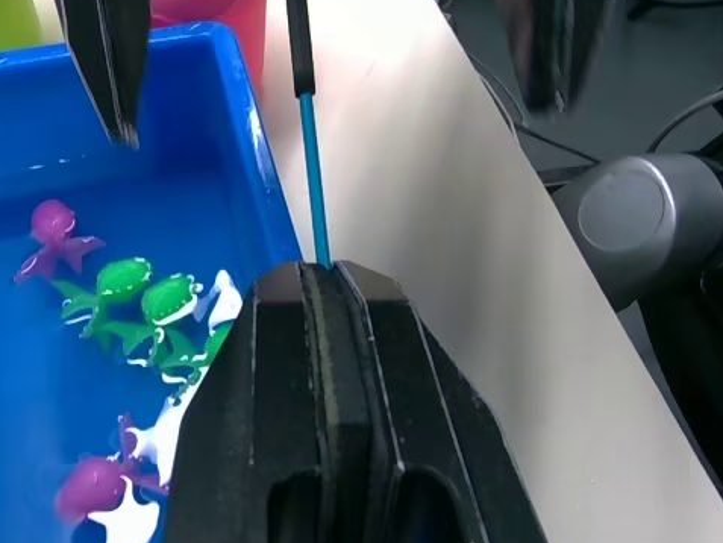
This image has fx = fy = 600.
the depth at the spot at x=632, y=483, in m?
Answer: Approximately 0.247 m.
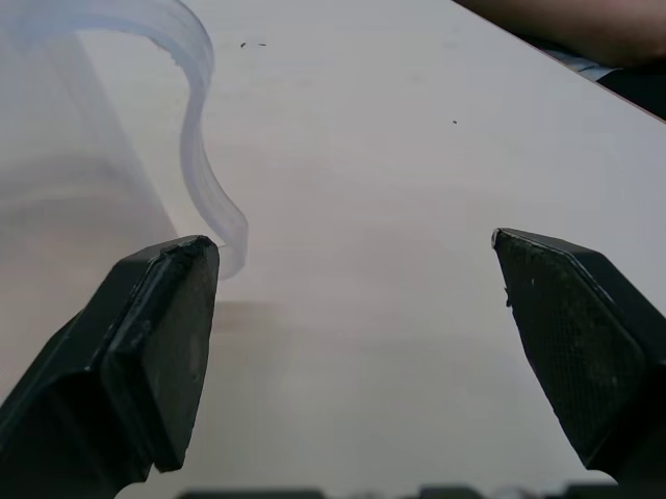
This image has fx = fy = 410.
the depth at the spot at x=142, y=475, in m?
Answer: Approximately 0.064 m.
